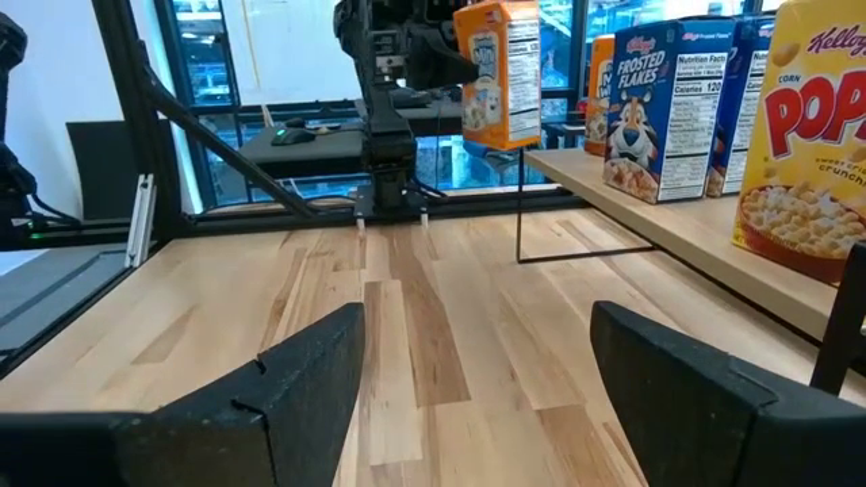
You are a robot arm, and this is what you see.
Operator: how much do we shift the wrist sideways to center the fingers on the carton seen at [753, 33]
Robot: Roughly 7.7 inches to the right.
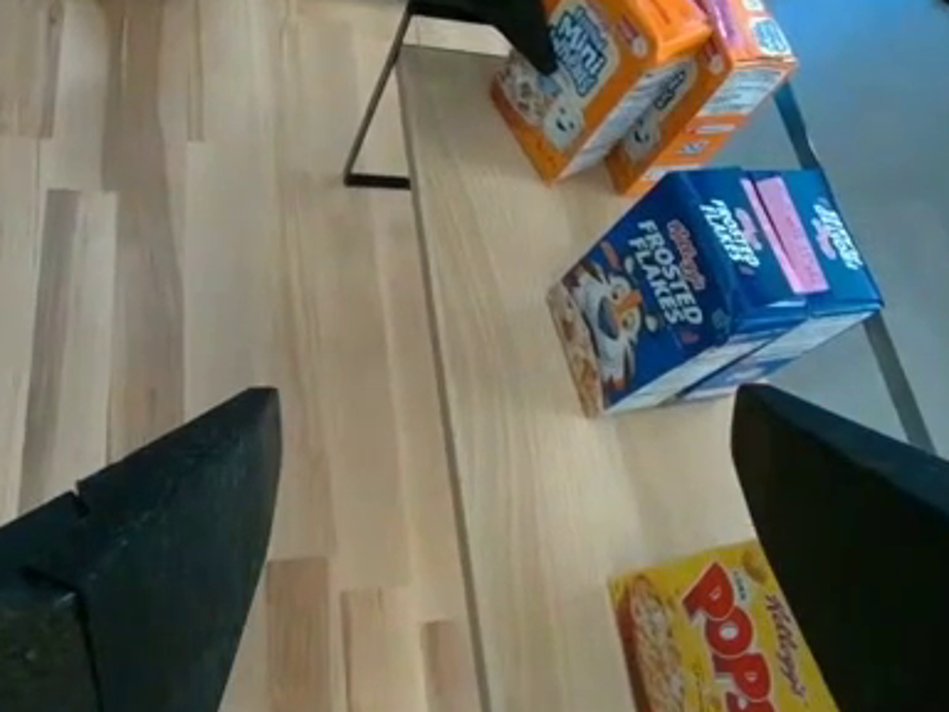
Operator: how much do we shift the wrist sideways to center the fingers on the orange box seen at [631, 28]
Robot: Roughly 3.2 inches to the right.
